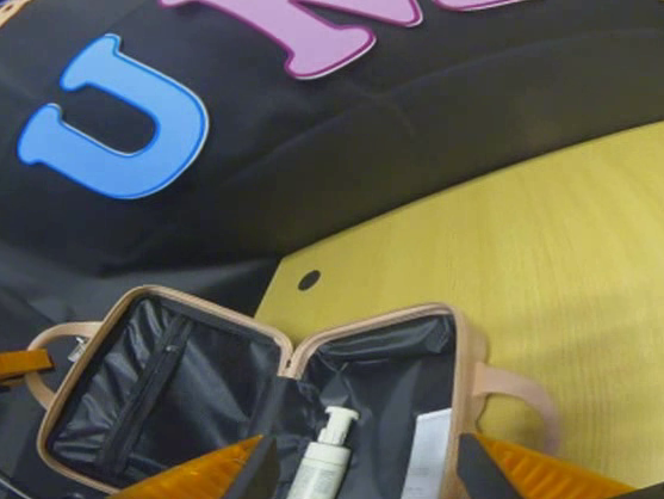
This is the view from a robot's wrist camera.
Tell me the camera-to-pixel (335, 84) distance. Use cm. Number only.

41.7

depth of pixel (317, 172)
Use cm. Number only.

55.1

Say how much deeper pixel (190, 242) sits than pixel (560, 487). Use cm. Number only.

57.7

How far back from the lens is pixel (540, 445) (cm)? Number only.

21.5

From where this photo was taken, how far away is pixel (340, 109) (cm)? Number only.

45.2

